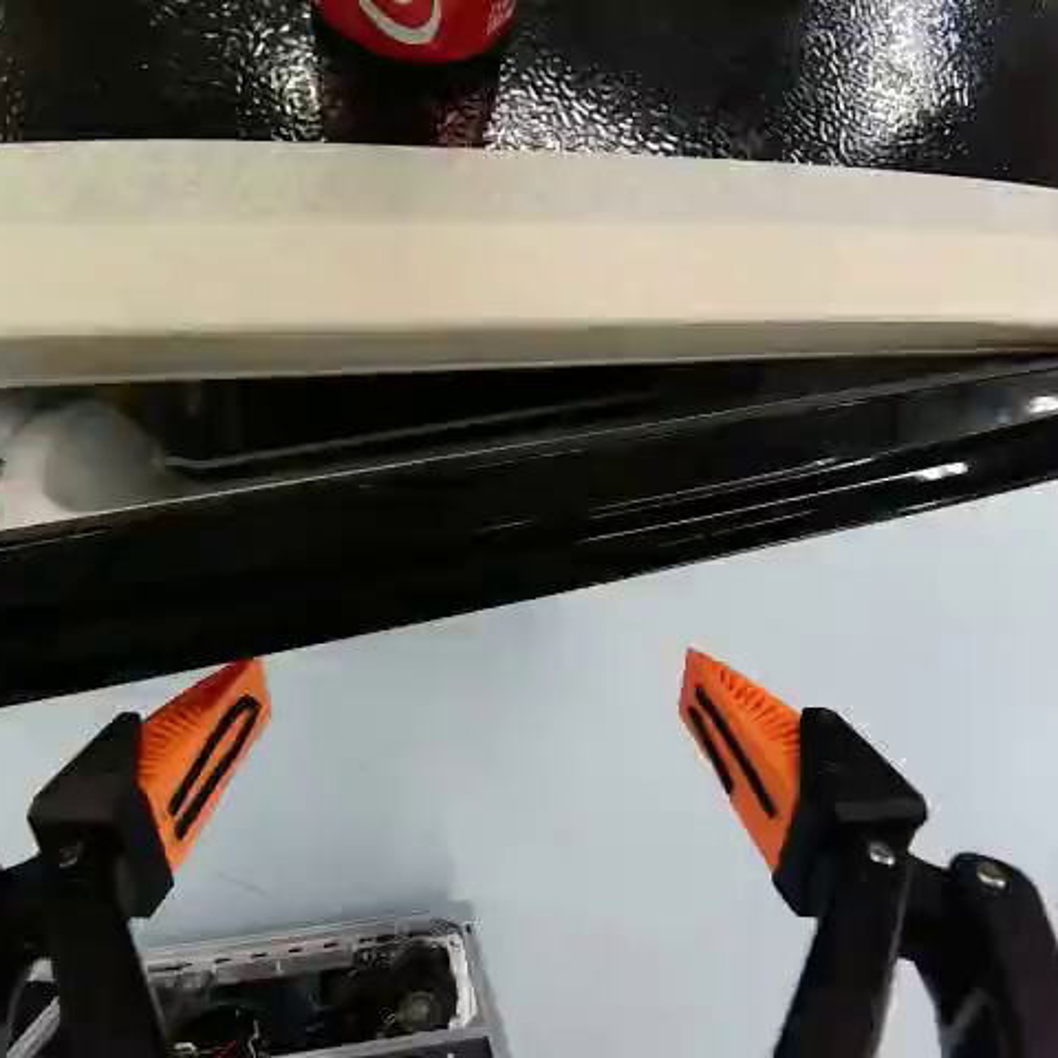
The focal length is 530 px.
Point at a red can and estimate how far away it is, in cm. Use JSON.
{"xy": [426, 31], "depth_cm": 13.5}
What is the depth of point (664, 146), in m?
0.153
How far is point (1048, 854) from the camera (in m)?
1.051
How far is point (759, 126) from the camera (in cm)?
15.7
